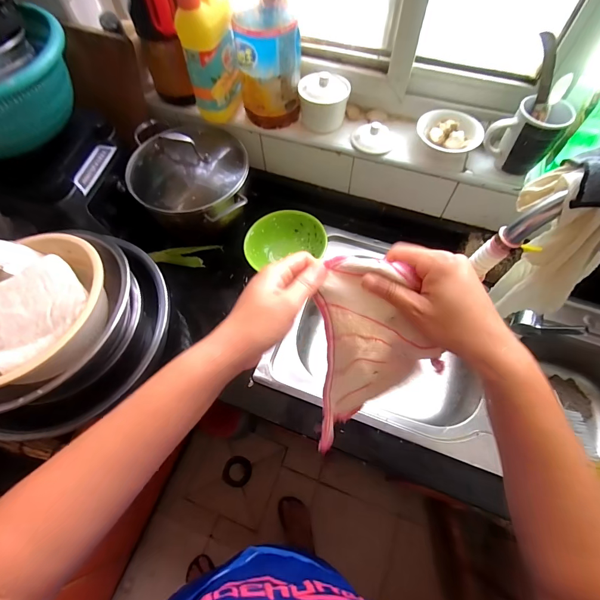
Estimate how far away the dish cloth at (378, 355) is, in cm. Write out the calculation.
Opposite edges: (324, 261), (331, 444)
True size ≈ 18.3 cm
Size in the image = √((331 - 324)² + (444 - 261)²) = 183 px
Focal length ≈ 330 px
Depth = focal length · true size / size in the image = 330 · 18.3 / 183 = 33.0 cm
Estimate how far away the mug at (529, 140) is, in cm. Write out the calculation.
Opposite edges: (496, 167), (564, 100)
True size ≈ 16.2 cm
Size in the image = √((564 - 496)² + (167 - 100)²) = 95 px
Depth = focal length · true size / size in the image = 330 · 16.2 / 95 = 56.3 cm
